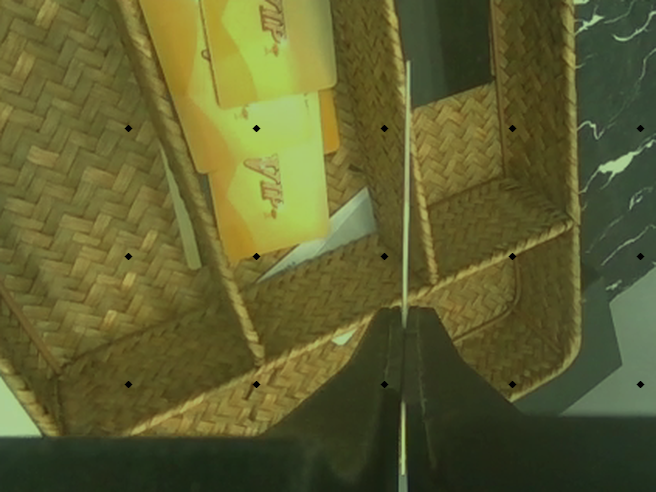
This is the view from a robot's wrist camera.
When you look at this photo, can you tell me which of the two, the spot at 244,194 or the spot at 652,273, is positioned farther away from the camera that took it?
spot at 652,273
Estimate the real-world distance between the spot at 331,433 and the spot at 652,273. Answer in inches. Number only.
20.0
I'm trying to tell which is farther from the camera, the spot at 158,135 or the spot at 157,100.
spot at 158,135
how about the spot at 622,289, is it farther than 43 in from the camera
no
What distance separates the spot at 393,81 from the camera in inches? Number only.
10.1
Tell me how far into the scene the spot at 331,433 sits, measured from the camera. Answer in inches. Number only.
3.1
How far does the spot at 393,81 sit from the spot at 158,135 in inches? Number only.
3.9
